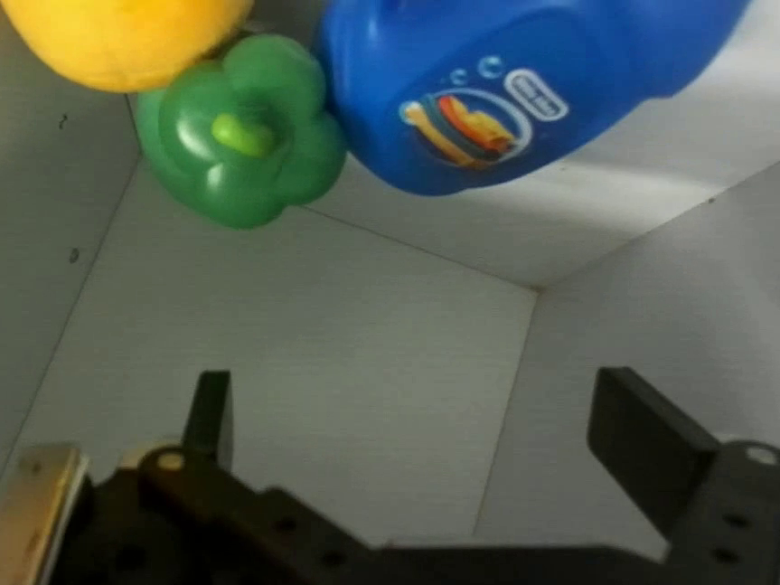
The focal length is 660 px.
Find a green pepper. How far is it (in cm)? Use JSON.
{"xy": [242, 141], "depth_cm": 17.4}
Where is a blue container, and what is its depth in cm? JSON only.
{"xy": [479, 84], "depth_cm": 15.2}
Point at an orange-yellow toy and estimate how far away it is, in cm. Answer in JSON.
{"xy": [117, 43], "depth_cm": 16.8}
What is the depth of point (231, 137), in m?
0.174
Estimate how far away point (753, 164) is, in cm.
20.3
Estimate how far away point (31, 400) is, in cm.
32.8
